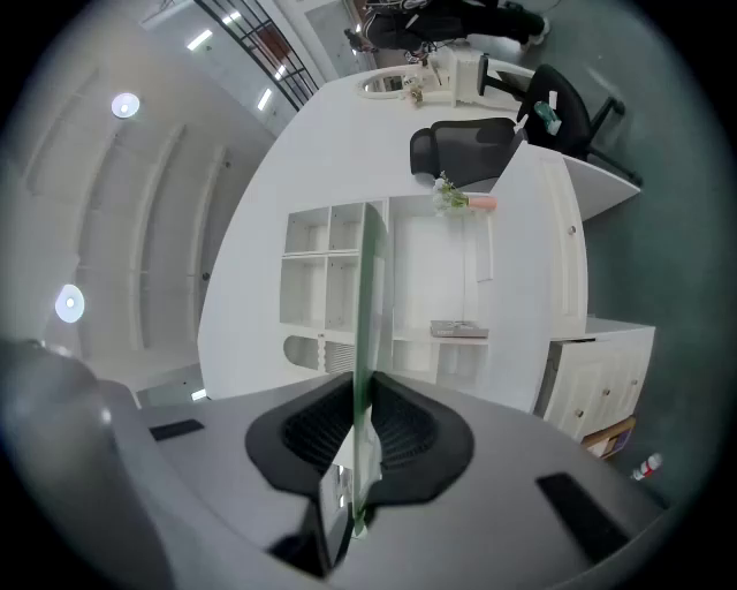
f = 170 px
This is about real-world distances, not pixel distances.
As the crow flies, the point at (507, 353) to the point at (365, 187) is 1.224 m.
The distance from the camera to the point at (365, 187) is 1.089 m.
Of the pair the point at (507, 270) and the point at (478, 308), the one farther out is the point at (478, 308).
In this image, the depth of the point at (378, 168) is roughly 1.070 m.
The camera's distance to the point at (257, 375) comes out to 1.302 m.
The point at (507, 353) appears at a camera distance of 0.523 m.
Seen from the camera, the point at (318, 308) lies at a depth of 1.171 m.
